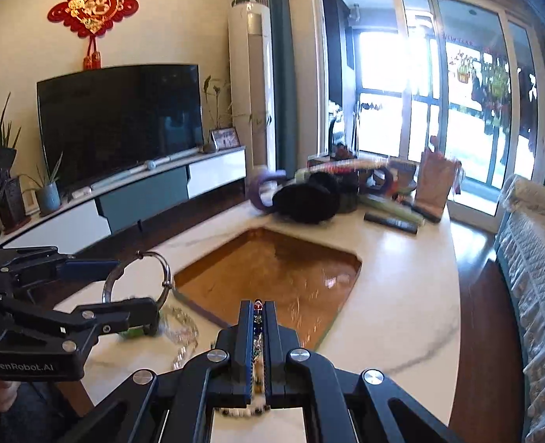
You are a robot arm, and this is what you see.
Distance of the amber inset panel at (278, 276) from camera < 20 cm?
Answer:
no
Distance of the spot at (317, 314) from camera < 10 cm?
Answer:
no
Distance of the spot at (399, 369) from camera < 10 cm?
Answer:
no
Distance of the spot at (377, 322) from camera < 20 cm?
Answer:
no
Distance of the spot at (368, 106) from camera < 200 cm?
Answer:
no
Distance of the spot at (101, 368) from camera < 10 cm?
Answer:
no
